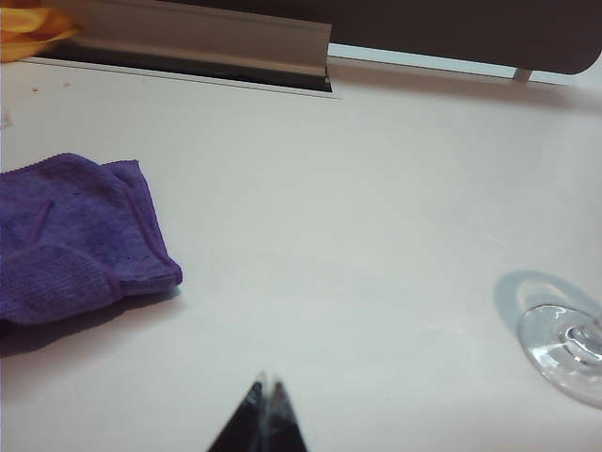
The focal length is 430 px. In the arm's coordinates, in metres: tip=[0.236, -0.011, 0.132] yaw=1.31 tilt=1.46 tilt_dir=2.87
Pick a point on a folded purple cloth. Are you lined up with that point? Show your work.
Folded purple cloth: pixel (71, 236)
Spot straight below the gripper: below the picture
Error right in the picture: about -0.133 m
Error up in the picture: about 0.159 m
Picture right, in the arm's axes = (cos(yaw), sin(yaw)) = (cos(1.31), sin(1.31)) = (0.258, 0.966)
Picture up, in the arm's axes = (-sin(yaw), cos(yaw)) = (-0.966, 0.258)
Move = error right * picture right + error up * picture up = -0.133 * (0.258, 0.966) + 0.159 * (-0.966, 0.258) = (-0.188, -0.087) m
New position = tip + move = (0.236, -0.011) + (-0.188, -0.087) = (0.048, -0.098) m
Length of the move = sqrt((-0.188)^2 + (-0.087)^2) = 0.207 m
Lined up (within 0.02 m)? 0.207 >= 0.02, so no
